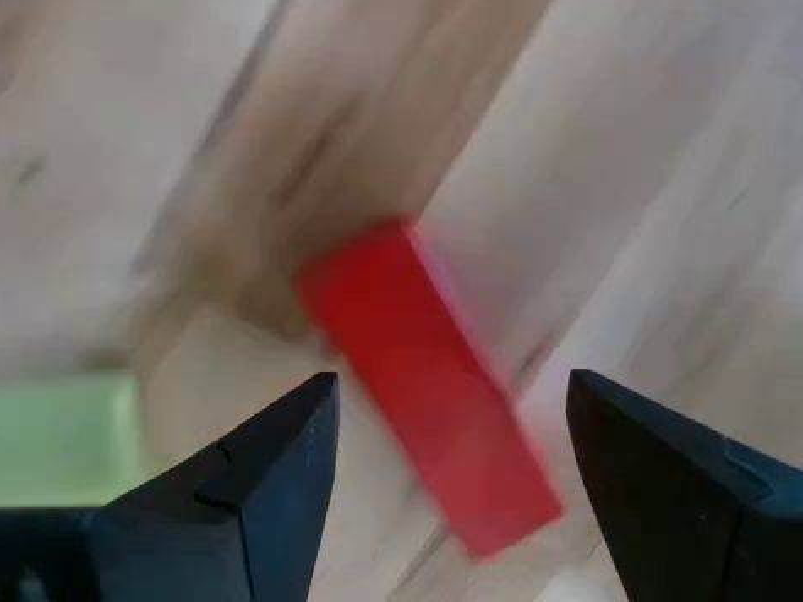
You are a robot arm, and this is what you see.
Q: Are my fingertips within 0.07 m of the deep red bar at (369, 288)? Reply YES or NO.
A: YES.
Q: Could you tell me how far to the left or right the yellow-green block at (46, 438) is from the fingers?
A: Looks like 0.086 m to the left.
